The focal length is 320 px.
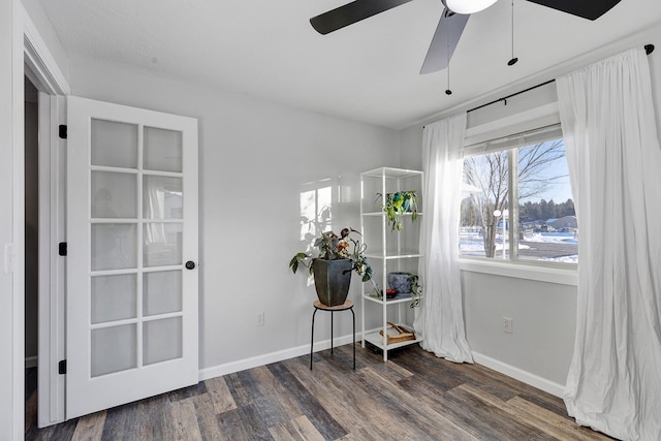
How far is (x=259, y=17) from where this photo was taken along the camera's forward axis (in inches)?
66.4

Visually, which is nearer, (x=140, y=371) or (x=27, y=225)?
(x=140, y=371)

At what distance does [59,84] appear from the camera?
6.12 ft

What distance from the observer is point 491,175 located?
2783 millimetres

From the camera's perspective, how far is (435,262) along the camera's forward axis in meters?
2.97

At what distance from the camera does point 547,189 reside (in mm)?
2396

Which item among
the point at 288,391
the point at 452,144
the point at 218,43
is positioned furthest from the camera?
the point at 452,144

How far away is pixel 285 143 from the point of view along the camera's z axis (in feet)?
9.45

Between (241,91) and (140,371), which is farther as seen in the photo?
(241,91)

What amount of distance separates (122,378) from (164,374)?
0.25m

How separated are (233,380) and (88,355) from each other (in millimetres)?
993

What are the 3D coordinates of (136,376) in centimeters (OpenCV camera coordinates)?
(-132, 106, 214)

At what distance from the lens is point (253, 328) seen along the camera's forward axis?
2709 millimetres

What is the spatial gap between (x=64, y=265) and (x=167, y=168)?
88 cm

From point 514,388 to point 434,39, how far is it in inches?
95.6

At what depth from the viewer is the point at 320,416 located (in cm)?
202

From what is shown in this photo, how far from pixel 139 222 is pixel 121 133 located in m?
0.62

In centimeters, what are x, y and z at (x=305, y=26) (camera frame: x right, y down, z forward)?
(-14, -108, 176)

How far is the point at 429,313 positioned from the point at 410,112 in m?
1.94

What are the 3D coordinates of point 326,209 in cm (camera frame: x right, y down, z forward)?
(-4, -11, 312)

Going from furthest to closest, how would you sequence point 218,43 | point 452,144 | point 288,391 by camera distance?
point 452,144, point 288,391, point 218,43

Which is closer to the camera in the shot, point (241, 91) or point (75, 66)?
point (75, 66)

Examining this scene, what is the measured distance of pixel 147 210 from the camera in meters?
2.21
